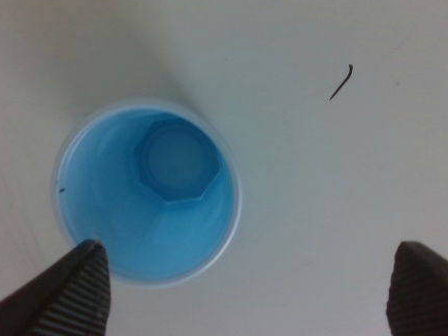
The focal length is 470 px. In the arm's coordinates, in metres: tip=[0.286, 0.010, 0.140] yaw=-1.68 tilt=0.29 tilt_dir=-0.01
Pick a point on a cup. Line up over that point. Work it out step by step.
Cup: at (148, 193)
Spot straight below the gripper: (243, 196)
Gap right in the picture: about -0.050 m
Gap up in the picture: about 0.004 m
Picture right, in the arm's axes = (cos(yaw), sin(yaw)) = (cos(-1.68), sin(-1.68)) = (-0.109, -0.994)
Picture up, in the arm's axes = (-sin(yaw), cos(yaw)) = (0.994, -0.109)
Move = gap right * picture right + gap up * picture up = -0.050 * (-0.109, -0.994) + 0.004 * (0.994, -0.109) = (0.009, 0.049) m
New position = tip + move = (0.286, 0.010) + (0.009, 0.049) = (0.295, 0.059) m
Length of the move = sqrt(0.009^2 + 0.049^2) = 0.050 m
Lined up before moving (within 0.02 m)? 0.050 >= 0.02, so no
